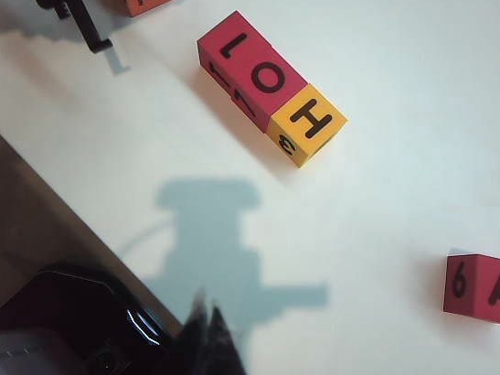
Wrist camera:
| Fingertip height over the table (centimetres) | 29.5 |
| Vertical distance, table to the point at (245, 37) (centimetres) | 6.7 |
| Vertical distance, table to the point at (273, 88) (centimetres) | 6.7 |
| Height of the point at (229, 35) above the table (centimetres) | 6.7 |
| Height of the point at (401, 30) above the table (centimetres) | 0.0 |
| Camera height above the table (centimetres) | 39.8 |
